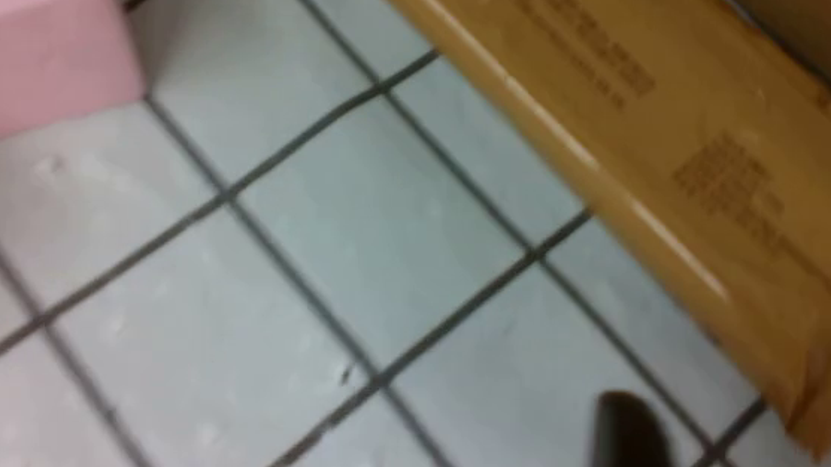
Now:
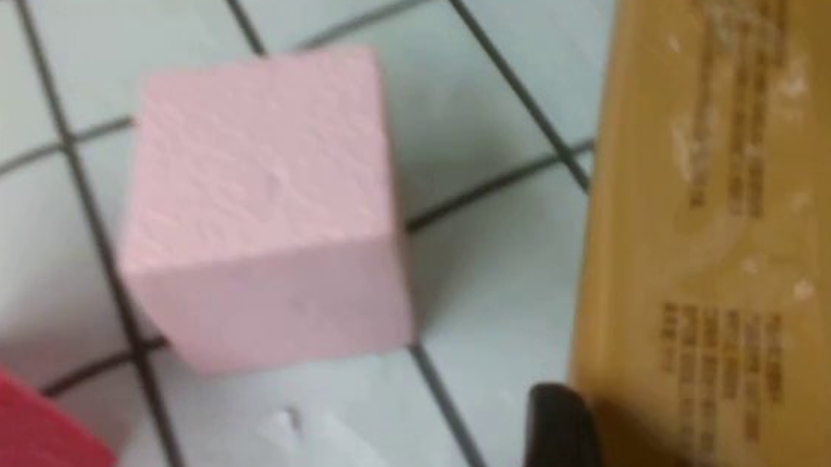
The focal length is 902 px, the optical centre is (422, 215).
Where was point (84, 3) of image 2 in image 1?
out of view
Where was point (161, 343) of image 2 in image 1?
out of view
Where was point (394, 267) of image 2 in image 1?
[118, 20]
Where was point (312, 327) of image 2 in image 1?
[58, 84]
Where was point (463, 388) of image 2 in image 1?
[192, 122]
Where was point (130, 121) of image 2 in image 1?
out of view
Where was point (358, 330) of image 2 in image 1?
[98, 84]
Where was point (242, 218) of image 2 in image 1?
out of view
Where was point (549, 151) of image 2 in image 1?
out of view
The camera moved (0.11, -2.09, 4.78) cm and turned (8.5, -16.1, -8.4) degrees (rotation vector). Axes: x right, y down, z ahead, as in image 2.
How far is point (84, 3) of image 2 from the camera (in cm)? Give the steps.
In image 1: out of view, so can't triangulate
Estimated depth ≈ 19.4 cm
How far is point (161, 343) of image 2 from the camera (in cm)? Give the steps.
In image 1: out of view, so can't triangulate
Estimated depth ≈ 14.9 cm
